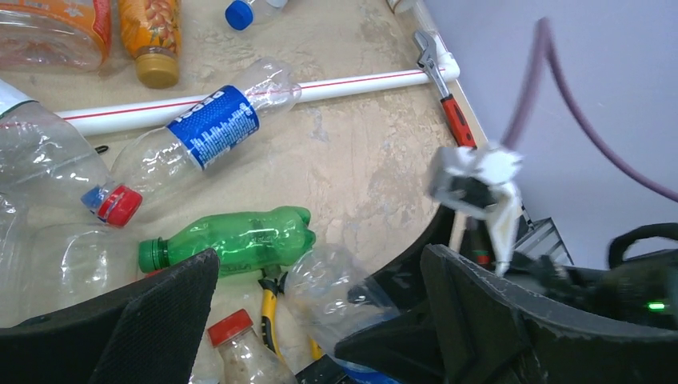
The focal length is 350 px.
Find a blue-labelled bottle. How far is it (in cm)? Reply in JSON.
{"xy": [161, 163], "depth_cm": 31.2}
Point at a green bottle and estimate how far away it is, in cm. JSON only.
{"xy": [257, 240], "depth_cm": 33.1}
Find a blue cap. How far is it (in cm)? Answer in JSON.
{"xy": [238, 16], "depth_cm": 42.0}
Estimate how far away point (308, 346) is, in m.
0.376
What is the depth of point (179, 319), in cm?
10.6
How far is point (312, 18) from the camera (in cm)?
53.1
